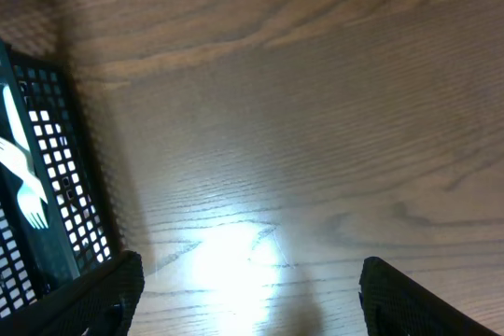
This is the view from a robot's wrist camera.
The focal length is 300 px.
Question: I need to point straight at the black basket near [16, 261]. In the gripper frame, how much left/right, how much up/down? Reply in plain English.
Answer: You'd move 0.256 m left and 0.160 m down.

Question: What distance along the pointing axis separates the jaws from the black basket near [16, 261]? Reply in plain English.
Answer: Estimated 0.181 m.

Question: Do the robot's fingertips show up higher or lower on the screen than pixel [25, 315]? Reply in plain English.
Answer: In the photo, the robot's fingertips appear higher than pixel [25, 315].

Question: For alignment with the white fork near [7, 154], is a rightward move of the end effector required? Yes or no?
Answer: No

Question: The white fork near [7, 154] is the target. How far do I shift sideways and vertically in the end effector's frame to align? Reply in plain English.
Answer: Move the gripper 0.253 m left and 0.047 m down.

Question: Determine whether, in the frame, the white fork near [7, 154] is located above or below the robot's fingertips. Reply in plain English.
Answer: The white fork near [7, 154] appears above the robot's fingertips in the frame.

